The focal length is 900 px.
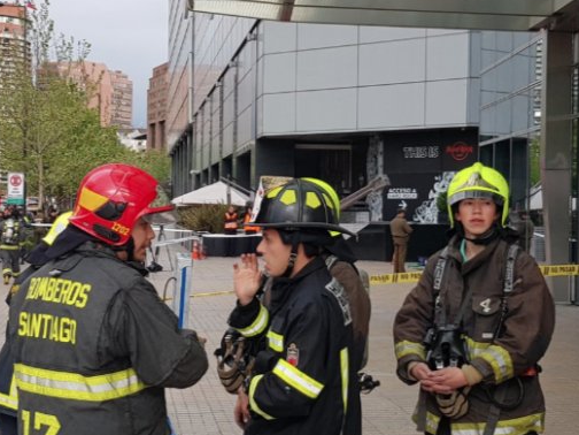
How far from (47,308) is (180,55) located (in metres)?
73.1

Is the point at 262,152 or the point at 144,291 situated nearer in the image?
the point at 144,291

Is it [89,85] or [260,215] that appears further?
[89,85]

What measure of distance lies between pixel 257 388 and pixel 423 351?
1.02m

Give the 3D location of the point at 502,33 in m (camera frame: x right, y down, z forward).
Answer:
(6.36, -5.48, 27.34)

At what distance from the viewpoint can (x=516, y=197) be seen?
18885 mm

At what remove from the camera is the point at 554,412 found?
8.19 metres

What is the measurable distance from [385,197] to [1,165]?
51.0ft

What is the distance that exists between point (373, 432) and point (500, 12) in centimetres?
879

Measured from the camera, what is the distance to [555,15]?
1472cm

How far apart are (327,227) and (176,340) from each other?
0.80 metres

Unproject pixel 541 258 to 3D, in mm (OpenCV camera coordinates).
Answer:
(4892, 788, 17946)

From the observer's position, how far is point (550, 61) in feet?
51.1

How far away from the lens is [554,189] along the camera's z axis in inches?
611

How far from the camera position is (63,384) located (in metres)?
3.10

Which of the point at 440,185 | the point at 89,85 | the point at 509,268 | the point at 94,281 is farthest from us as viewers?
the point at 89,85

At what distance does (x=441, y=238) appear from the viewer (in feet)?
96.6

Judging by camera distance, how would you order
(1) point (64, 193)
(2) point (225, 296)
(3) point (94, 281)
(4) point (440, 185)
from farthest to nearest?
1. (1) point (64, 193)
2. (4) point (440, 185)
3. (2) point (225, 296)
4. (3) point (94, 281)

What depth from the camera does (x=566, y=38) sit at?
1547 centimetres

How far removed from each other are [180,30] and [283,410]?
70.4 m

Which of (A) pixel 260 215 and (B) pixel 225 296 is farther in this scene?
(B) pixel 225 296

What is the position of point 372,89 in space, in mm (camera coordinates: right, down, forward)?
(2892, -4464, 31622)

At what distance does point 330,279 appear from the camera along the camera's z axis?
3.57 meters
